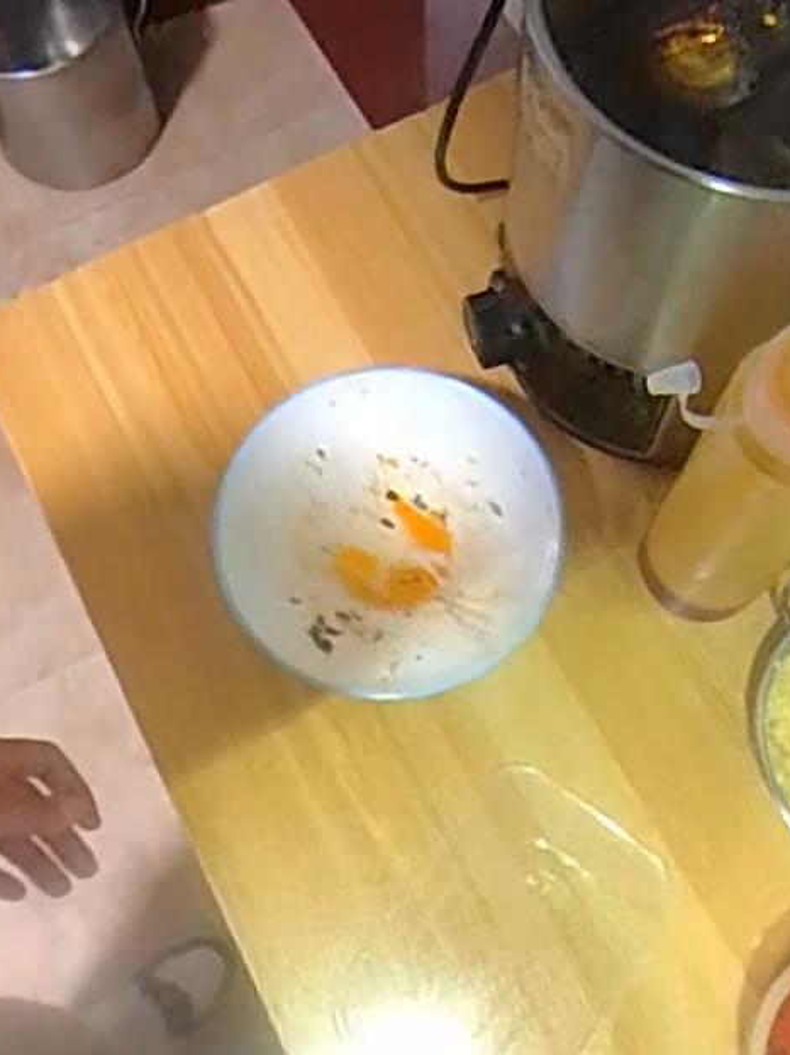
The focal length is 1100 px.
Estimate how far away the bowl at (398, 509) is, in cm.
58.0
